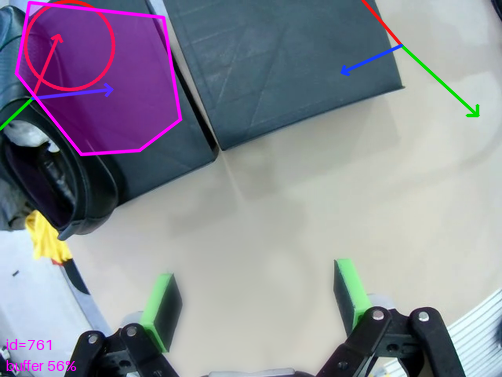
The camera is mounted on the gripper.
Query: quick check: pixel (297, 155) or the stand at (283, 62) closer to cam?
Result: the stand at (283, 62)
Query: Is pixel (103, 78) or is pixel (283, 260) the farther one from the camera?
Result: pixel (283, 260)
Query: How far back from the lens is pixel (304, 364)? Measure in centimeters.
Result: approx. 36.3 cm
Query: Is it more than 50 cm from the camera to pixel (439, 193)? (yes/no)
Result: no
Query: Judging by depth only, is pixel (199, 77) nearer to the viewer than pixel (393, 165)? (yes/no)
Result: yes
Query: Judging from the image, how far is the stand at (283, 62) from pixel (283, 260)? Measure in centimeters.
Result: approx. 23.1 cm
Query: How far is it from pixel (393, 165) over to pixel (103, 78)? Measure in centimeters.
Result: approx. 35.4 cm
